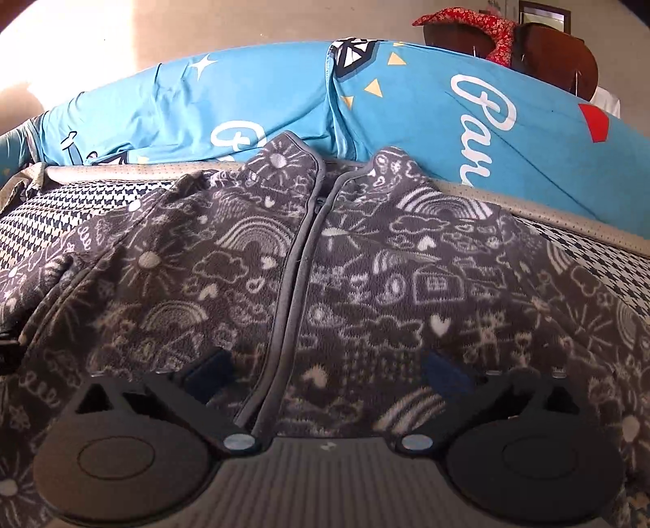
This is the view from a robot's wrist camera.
- Which is further into the scene, the surface at (532, 151) or the surface at (429, 338)? Answer in a sentence.
- Of the pair the surface at (532, 151) and the surface at (429, 338), the one farther out is the surface at (532, 151).
- closer one? the surface at (364, 48) / the surface at (282, 314)
Answer in a sentence.
- Comparing the surface at (364, 48) and the surface at (282, 314), the smaller distance from the camera belongs to the surface at (282, 314).
- Please tell me the depth of the surface at (471, 106) as seen from the camera. Answer in a sentence.
- The range from the camera to the surface at (471, 106) is 0.262 m.
- Can you tell how far the surface at (371, 111) is from the camera? Answer in a sentence.
- Seen from the camera, the surface at (371, 111) lies at a depth of 0.288 m.
- So how far away from us is the surface at (430, 262) in this picture? Answer in a sentence.
- Measured from the camera, the surface at (430, 262) is 0.185 m away.
- If I drew a straight line from the surface at (471, 106) to the surface at (429, 338), how long would it be? Answer in a sentence.
- The straight-line distance between the surface at (471, 106) and the surface at (429, 338) is 0.269 m.
